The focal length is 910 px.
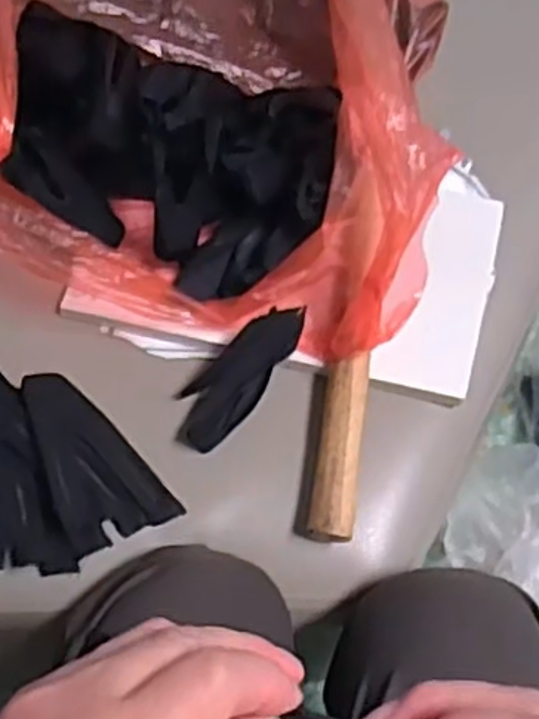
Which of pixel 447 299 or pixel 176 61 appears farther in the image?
pixel 447 299

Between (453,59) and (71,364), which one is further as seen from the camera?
(453,59)

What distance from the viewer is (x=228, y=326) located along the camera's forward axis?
1.979 ft

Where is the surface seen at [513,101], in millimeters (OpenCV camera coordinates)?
(204, -217, 780)

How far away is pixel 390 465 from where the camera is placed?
0.609 metres

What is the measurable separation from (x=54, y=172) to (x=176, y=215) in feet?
0.367

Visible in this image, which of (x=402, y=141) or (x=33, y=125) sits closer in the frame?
(x=402, y=141)

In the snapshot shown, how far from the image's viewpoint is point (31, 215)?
60.7 centimetres

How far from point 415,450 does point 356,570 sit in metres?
0.091

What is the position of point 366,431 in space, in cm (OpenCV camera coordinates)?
(6.4, 4.8, 60.8)

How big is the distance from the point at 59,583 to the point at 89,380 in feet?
0.453

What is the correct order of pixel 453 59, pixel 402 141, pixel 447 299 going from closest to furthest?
pixel 402 141
pixel 447 299
pixel 453 59

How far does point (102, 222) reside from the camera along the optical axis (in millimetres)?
636

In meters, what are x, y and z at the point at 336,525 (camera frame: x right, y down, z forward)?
(0.040, 0.100, 0.549)

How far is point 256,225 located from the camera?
0.628 m

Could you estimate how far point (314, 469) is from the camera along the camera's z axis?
0.575 m

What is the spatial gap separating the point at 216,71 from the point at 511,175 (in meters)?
0.265

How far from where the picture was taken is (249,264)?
610mm

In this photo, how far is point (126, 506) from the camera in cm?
56.8

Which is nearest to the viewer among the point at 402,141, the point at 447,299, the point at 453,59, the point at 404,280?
the point at 402,141

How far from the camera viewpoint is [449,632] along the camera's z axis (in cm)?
50.8

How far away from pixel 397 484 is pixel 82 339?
0.781ft

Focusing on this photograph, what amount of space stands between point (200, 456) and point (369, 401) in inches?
4.64
